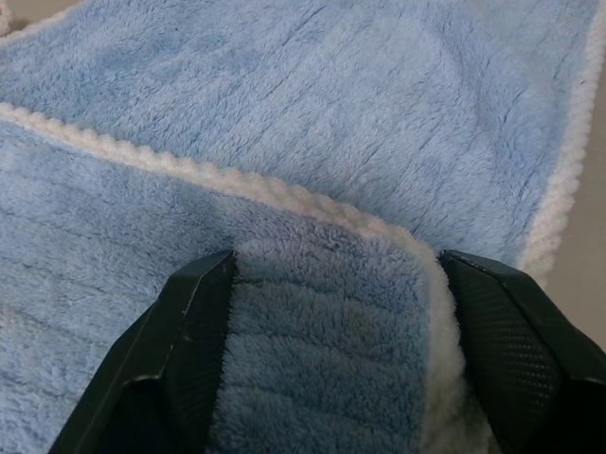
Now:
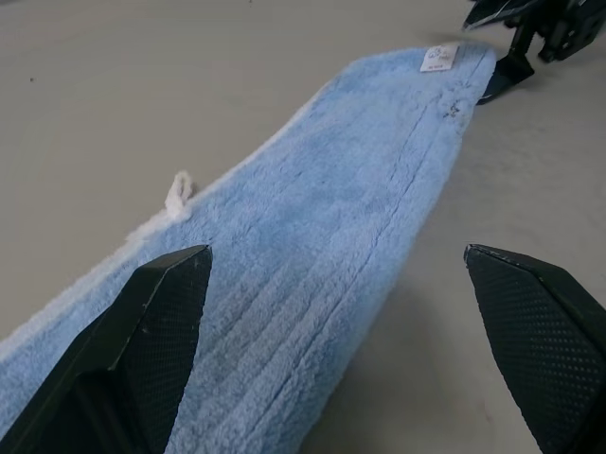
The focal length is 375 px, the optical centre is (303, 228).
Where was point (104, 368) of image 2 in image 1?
on the gripper
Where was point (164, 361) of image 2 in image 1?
on the gripper
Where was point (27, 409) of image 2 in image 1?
on the gripper
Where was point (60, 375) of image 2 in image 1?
on the gripper
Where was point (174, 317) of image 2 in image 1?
on the gripper
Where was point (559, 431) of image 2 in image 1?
on the gripper
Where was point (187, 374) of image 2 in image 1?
on the gripper
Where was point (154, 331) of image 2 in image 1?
on the gripper
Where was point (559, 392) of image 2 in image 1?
on the gripper
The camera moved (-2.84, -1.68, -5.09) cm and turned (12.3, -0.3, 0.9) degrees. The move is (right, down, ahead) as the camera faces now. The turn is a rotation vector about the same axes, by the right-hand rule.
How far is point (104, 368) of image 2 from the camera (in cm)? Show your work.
Same point in image 1: it moves with the camera, so can't triangulate
Depth ≈ 5.6 cm
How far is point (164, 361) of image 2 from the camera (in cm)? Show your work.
Same point in image 1: it moves with the camera, so can't triangulate
Depth ≈ 7.0 cm
